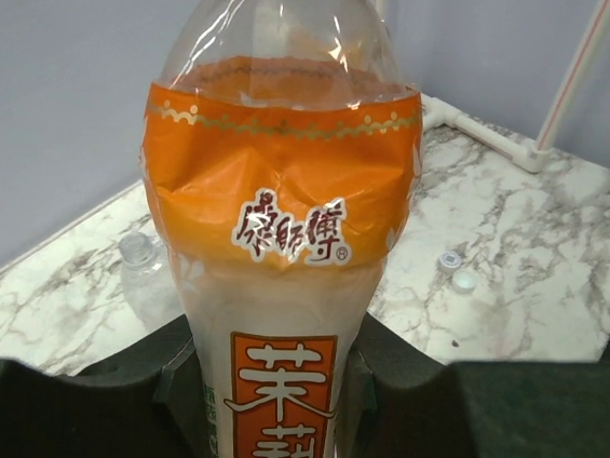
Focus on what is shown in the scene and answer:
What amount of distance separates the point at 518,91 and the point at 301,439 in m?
0.87

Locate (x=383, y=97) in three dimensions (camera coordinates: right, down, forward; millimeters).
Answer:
(15, -24, 78)

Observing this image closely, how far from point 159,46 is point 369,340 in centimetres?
70.7

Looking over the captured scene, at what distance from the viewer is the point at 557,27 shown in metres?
0.69

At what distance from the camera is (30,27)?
1.734ft

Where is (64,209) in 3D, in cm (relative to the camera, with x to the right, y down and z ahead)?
(-39.0, -3.2, 67.6)

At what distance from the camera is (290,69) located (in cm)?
7.7

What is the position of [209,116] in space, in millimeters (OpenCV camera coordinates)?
(-16, -20, 73)

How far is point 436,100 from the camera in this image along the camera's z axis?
82.0 centimetres

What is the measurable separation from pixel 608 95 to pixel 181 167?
33.30 inches

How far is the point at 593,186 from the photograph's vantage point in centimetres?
69.6

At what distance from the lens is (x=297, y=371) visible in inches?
3.31

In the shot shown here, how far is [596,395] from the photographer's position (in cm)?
3.3

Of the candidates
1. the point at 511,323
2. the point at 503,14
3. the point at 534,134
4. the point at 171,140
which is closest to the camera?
the point at 171,140

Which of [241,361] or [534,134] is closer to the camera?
[241,361]

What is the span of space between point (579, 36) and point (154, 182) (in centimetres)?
82.2

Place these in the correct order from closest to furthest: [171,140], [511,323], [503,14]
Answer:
[171,140] → [511,323] → [503,14]

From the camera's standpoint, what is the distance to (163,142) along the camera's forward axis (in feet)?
0.25

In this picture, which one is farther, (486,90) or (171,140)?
(486,90)

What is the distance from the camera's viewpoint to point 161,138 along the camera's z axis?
0.08 meters

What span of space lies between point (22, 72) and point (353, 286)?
634 mm

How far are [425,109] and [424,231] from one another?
30.2 centimetres

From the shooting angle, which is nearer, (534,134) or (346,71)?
(346,71)
